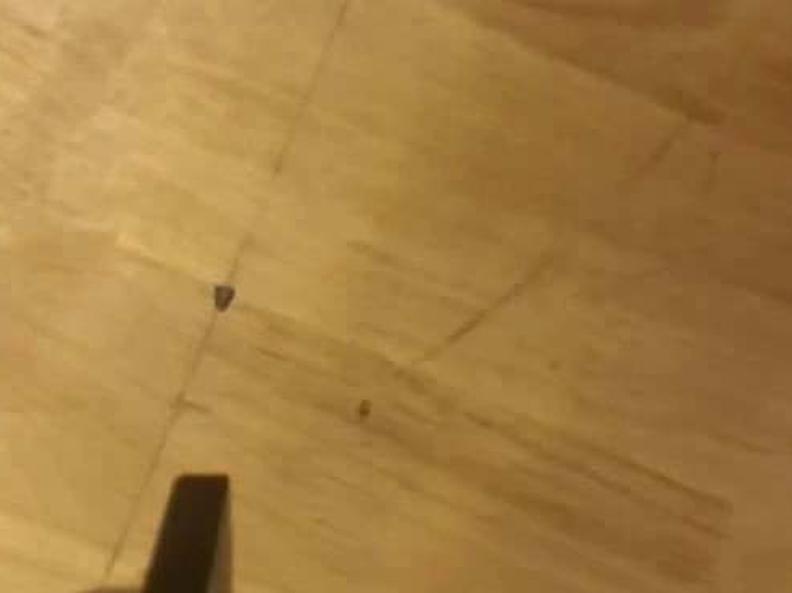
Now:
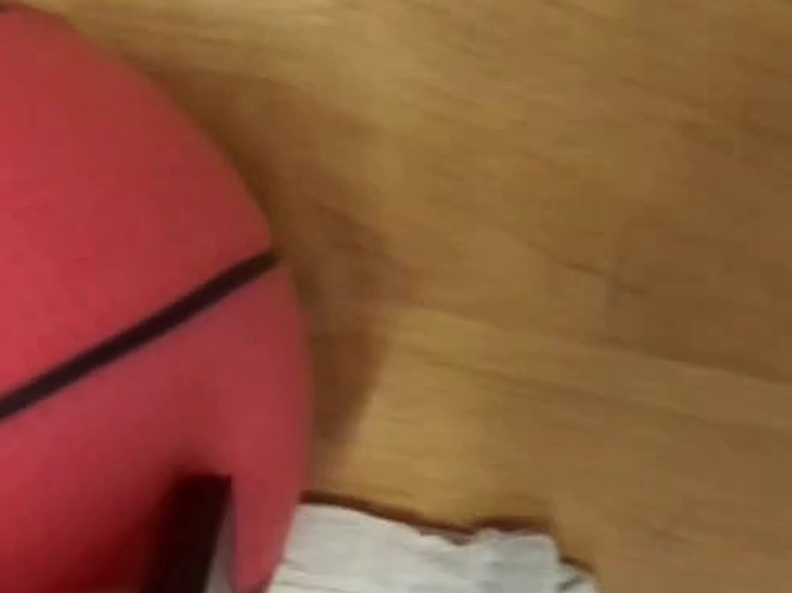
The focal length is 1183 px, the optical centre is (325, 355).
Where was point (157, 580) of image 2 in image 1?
on the gripper
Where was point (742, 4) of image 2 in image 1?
out of view
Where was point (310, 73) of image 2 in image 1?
out of view
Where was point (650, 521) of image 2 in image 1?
out of view
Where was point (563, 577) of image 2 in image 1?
out of view
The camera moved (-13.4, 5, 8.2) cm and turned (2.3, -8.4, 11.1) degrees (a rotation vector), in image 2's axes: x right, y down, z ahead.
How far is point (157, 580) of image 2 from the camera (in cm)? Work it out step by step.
Match in image 1: it moves with the camera, so can't triangulate
Depth ~ 12.9 cm
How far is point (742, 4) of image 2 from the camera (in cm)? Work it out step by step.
Match in image 1: out of view, so can't triangulate
Depth ~ 19.5 cm
